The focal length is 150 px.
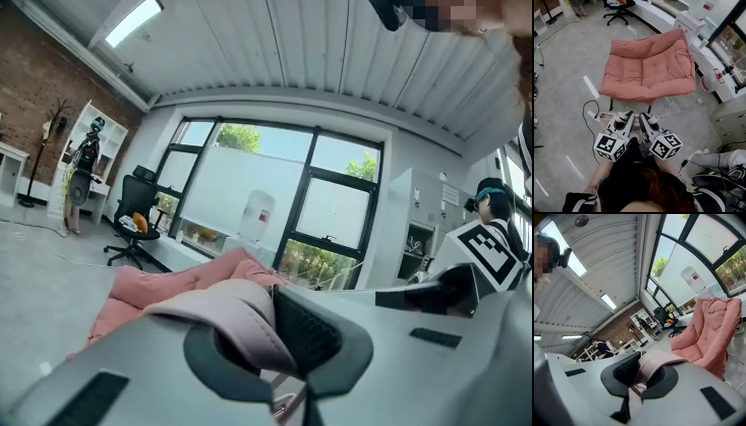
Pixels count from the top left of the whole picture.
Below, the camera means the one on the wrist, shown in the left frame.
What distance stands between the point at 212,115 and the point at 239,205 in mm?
1886

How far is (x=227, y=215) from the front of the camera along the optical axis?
2218mm

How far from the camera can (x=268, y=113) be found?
2111 mm

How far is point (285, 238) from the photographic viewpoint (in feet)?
6.223

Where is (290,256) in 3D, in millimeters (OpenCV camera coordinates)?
(307, 543, 1908)

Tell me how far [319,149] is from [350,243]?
1.358m

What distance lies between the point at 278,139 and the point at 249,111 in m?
0.677

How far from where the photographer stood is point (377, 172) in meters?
1.764

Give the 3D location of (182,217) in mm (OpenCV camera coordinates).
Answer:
(-1376, 69, 2399)

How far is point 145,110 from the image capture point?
2.569 m

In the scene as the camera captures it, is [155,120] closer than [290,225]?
No

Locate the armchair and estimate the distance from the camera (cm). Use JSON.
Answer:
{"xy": [150, 294], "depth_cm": 61.6}

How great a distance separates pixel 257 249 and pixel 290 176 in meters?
1.151

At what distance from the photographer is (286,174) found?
2.087 m

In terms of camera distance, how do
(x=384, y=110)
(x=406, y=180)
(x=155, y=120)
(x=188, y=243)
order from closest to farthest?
(x=406, y=180)
(x=384, y=110)
(x=188, y=243)
(x=155, y=120)

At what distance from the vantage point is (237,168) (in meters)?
2.296

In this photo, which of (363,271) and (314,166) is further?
(314,166)

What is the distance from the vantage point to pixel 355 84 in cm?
141.0
